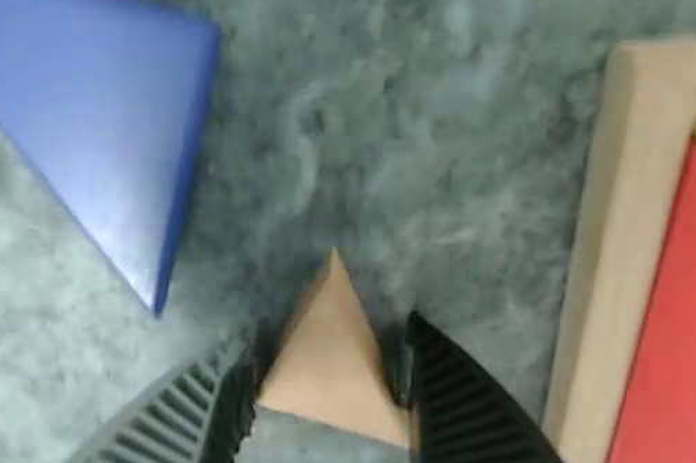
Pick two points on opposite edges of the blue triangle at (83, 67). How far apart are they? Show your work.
Actual size ≈ 2.8 cm
Opposite edges: (4, 134), (159, 5)
Apparent size = √((159 - 4)² + (134 - 5)²) = 202 px
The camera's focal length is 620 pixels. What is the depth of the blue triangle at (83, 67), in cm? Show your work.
Depth = focal length × actual size / apparent size = 620 × 2.8 / 202 = 8.6 cm
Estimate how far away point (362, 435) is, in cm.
12.5
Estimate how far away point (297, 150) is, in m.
0.096
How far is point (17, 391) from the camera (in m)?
0.119
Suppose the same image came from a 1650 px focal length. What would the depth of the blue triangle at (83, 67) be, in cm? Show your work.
Depth = focal length × actual size / apparent size = 1650 × 2.8 / 202 = 22.9 cm
